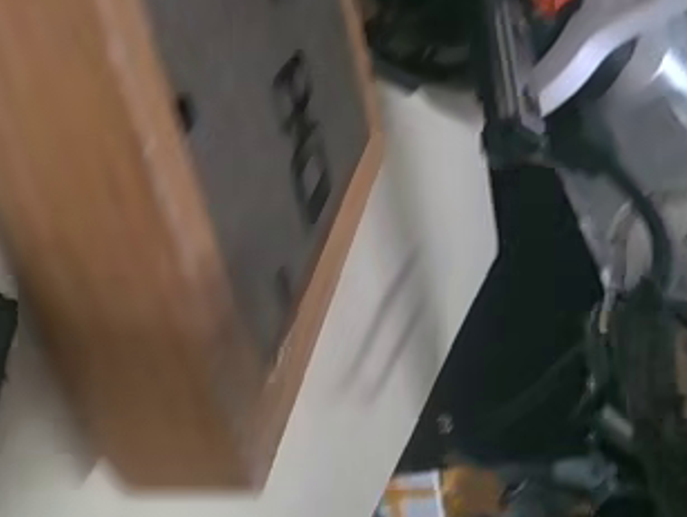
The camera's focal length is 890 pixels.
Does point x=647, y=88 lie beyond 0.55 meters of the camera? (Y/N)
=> N
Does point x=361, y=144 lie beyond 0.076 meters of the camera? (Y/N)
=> Y
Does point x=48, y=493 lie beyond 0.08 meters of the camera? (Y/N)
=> Y
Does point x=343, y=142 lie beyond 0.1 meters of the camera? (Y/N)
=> Y
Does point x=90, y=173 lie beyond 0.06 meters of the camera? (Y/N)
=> Y
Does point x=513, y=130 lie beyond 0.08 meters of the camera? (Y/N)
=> Y
